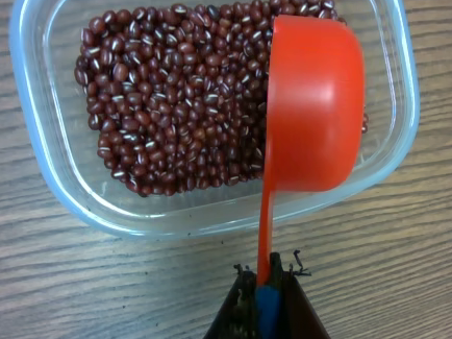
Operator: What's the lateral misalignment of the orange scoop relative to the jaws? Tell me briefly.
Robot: For the orange scoop: 1.3 cm to the right.
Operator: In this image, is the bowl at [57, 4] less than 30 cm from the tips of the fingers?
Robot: yes
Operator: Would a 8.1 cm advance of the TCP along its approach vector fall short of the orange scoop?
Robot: no
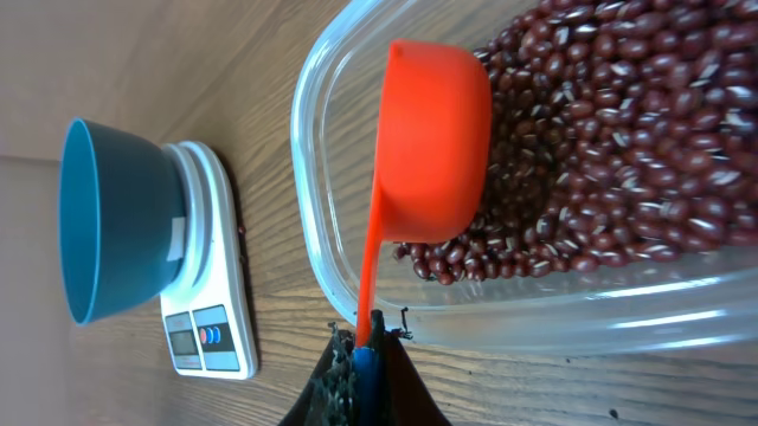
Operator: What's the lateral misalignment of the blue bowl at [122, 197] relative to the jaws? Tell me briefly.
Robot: For the blue bowl: 17.8 cm to the left.
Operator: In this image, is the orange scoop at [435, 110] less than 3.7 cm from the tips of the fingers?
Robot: no
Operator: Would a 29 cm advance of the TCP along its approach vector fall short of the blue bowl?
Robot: no
